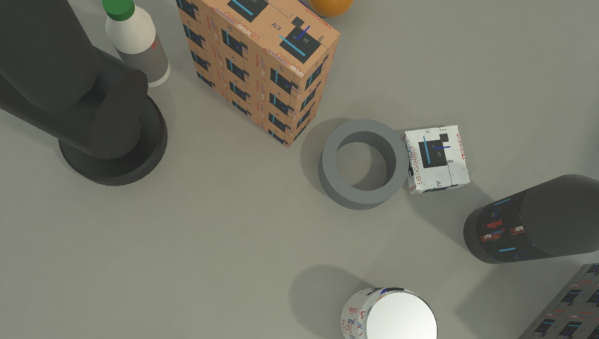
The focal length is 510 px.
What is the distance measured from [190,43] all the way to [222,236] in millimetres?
237

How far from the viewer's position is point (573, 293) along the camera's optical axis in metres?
0.616

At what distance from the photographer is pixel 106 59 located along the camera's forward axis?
475 mm

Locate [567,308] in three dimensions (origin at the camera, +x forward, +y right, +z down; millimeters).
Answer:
(598, 316, 164)

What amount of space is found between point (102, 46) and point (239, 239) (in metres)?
0.321

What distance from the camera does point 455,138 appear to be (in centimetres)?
66.0

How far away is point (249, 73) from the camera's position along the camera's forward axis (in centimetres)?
53.0

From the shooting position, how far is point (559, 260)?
66.0 centimetres

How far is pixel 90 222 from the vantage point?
628 mm

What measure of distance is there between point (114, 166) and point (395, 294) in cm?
35.9

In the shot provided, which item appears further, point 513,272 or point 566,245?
point 513,272

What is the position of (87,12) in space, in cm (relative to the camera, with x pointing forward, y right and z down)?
(69.4, -28.9, -21.5)

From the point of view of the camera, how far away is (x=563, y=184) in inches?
18.56

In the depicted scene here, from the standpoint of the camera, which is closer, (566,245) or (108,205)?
(566,245)

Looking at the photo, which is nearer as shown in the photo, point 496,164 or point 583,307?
point 583,307

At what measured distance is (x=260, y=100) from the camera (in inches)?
22.90

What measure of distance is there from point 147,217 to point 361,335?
301 millimetres
